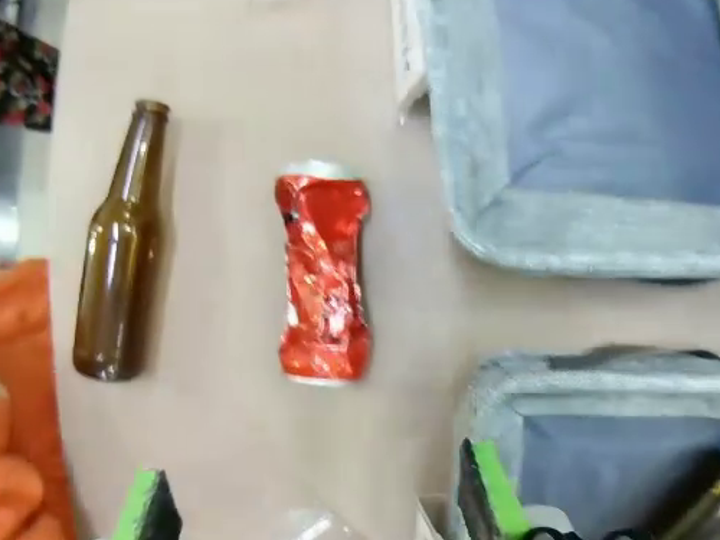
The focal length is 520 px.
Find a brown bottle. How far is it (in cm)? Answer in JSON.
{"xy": [124, 236], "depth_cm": 32.8}
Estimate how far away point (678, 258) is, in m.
0.179
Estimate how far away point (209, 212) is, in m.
0.352
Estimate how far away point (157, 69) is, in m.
0.356
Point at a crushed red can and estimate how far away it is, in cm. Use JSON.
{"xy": [323, 202], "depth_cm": 28.2}
